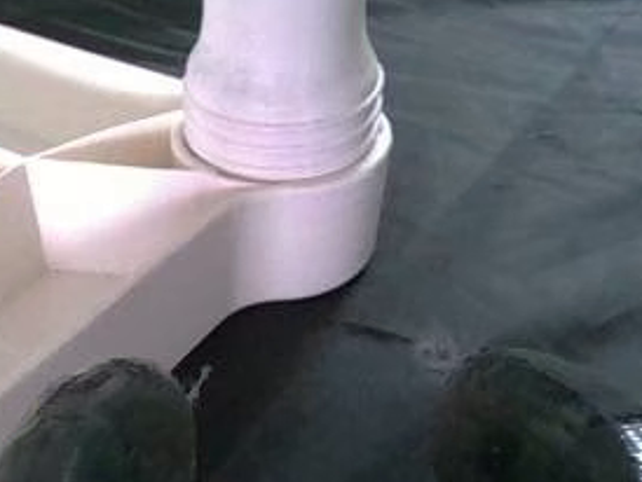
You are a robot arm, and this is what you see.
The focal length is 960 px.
[INFO] the spot at pixel (556, 246) distance from the spot at pixel (441, 459) (inches): 8.2
[INFO] spatial distance the corner socket seen at (289, 204) to the spot at pixel (336, 50) (inches): 1.6
[INFO] range the spot at pixel (350, 375) to the spot at pixel (481, 401) (inches): 6.3
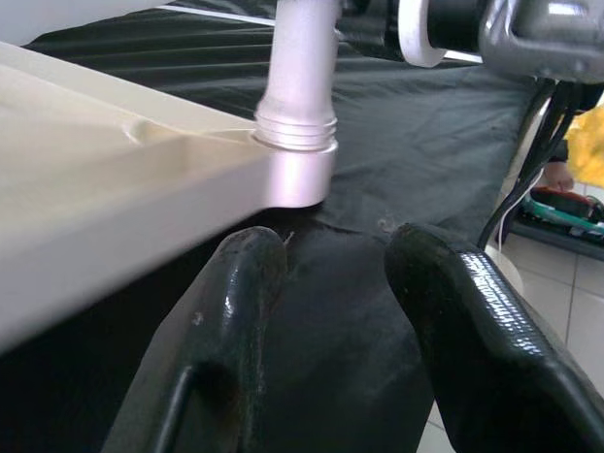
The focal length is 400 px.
[INFO] the spot at pixel (541, 152) distance from the ridged collar seen at (295, 128) (inches): 8.0
[INFO] spatial distance the spot at pixel (283, 63) to the spot at pixel (494, 167) (inches): 7.2
[INFO] range the spot at pixel (444, 132) to the spot at pixel (385, 180) (inches): 3.9
